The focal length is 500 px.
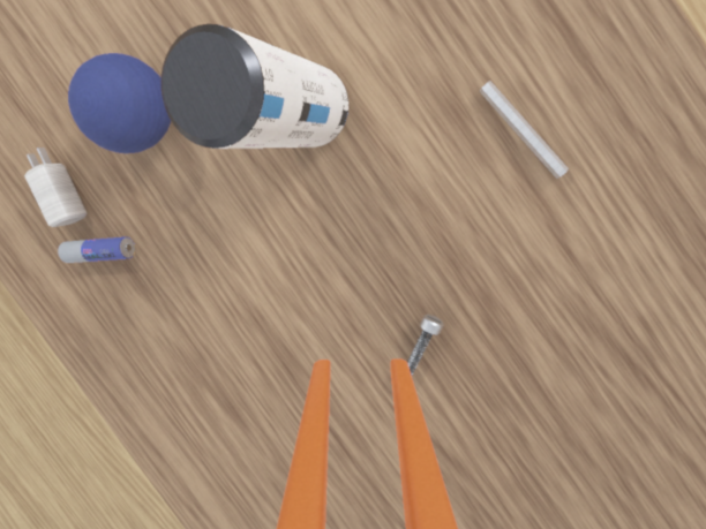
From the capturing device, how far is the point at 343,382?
0.392 meters

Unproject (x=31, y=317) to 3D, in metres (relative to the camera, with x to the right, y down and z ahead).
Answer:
(-0.308, 0.051, 0.475)

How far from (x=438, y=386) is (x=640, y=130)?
21.1 cm

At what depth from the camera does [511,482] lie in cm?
37.0

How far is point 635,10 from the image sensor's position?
286 mm

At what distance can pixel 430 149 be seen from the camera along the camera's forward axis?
0.334 m

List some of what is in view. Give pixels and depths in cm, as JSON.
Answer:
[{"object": "battery", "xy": [97, 249], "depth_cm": 41.0}, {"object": "can", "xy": [248, 92], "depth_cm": 22.0}, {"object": "bolt", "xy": [423, 340], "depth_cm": 35.3}, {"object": "charger", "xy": [54, 191], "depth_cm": 40.2}, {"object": "ball", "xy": [118, 103], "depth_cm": 32.5}]

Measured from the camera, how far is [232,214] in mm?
388

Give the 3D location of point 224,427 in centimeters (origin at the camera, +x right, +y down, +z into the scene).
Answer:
(-11.4, 14.4, 43.7)

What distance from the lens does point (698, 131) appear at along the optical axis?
0.290m

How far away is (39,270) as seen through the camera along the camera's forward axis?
1.503ft

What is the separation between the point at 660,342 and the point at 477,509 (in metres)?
0.183

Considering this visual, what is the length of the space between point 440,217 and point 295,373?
6.76 inches

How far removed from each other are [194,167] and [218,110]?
0.173 m

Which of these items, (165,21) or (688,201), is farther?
(165,21)

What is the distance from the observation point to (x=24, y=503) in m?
1.531

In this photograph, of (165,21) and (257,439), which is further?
(257,439)
